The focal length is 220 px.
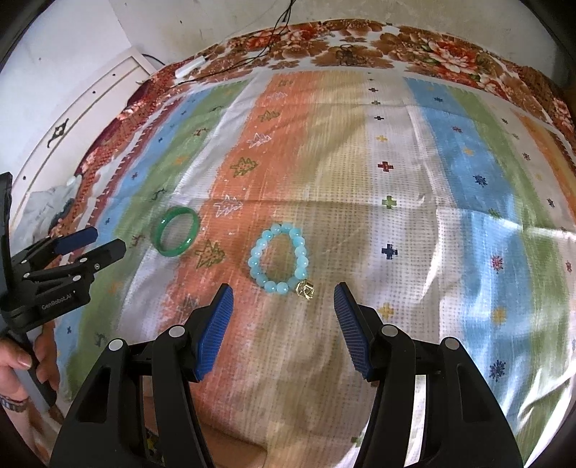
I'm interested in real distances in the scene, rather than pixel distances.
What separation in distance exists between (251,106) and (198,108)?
0.560ft

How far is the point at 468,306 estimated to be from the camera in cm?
15.0

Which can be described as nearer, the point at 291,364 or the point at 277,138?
the point at 291,364

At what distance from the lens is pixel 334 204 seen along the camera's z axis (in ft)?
0.771

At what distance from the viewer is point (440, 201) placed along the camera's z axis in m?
0.202

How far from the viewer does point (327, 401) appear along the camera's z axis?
0.471ft

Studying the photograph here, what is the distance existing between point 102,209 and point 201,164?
273 millimetres

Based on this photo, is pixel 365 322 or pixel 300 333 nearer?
pixel 365 322

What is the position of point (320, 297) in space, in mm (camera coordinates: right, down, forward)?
(30, 55, 193)

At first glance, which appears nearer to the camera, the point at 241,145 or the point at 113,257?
the point at 113,257

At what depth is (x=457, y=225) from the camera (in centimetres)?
18.5

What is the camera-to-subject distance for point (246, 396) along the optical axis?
15.9cm

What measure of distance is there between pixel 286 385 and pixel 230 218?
0.191 metres

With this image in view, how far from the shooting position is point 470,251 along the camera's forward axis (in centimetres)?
17.0

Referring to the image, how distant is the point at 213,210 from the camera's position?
0.273m

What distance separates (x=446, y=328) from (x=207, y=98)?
65.2 centimetres

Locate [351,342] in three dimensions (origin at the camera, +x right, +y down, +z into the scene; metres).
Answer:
(0.028, 0.046, 0.085)
